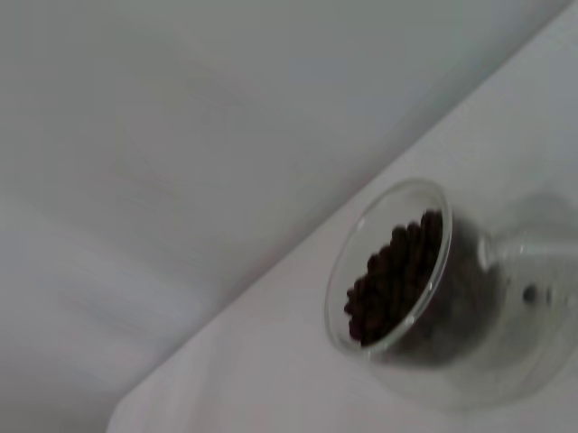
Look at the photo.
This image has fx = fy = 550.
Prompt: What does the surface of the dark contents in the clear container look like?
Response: It looks lumpy, made up of many small dark brown pieces packed together.

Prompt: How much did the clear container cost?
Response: The photo can't tell.

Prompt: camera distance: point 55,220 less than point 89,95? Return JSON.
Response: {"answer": false}

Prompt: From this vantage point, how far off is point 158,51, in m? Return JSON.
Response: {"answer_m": 0.419}

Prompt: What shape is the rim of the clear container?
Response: The rim is round, and looks like an oval from this angle.

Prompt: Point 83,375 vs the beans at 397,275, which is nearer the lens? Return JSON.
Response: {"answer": "beans at 397,275"}

